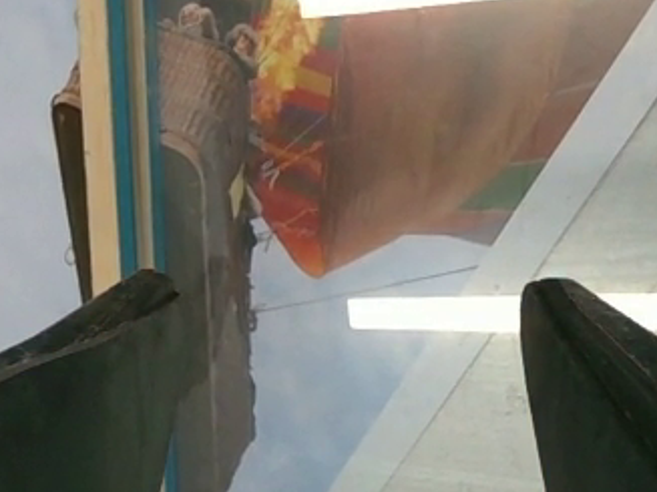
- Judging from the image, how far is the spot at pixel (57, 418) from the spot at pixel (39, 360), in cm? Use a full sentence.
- In the real scene, the spot at pixel (57, 418) and the spot at pixel (39, 360) are separated by 1.1 cm, point to point.
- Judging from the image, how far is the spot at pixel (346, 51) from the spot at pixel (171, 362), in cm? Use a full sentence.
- In the real scene, the spot at pixel (346, 51) and the spot at pixel (171, 362) are separated by 16.5 cm, point to point.
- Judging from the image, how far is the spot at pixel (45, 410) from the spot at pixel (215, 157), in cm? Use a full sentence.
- In the real scene, the spot at pixel (45, 410) and the spot at pixel (215, 157) are separated by 23.7 cm, point to point.
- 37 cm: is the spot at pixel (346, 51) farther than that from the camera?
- no
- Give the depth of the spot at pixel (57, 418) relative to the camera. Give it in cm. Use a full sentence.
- The camera sees the spot at pixel (57, 418) at a depth of 9.3 cm.
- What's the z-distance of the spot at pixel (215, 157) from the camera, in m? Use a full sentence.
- In camera coordinates, the spot at pixel (215, 157) has a depth of 0.321 m.
